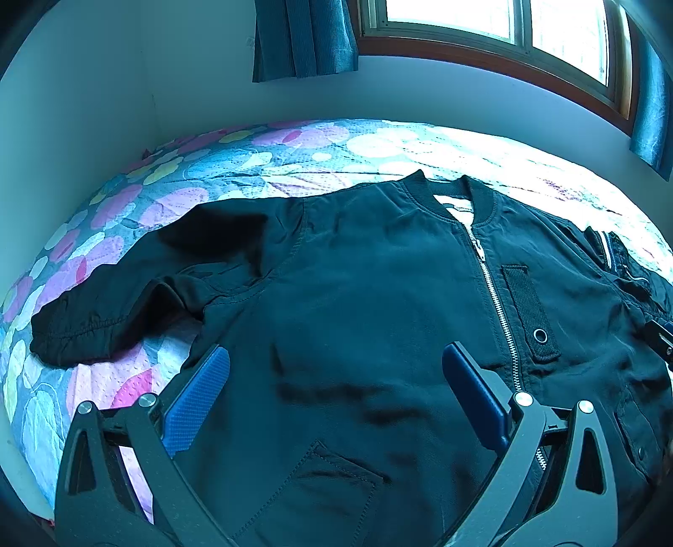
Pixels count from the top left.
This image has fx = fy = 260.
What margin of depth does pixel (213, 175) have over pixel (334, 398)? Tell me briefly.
Pixel (213, 175) is farther from the camera than pixel (334, 398) by 11.2 inches.
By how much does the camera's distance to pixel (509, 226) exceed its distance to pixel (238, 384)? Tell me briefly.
From the viewpoint, pixel (509, 226) is farther than pixel (238, 384) by approximately 5.2 inches.
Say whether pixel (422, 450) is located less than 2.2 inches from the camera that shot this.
nope
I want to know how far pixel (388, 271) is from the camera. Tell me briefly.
The camera sees pixel (388, 271) at a depth of 9.4 inches.
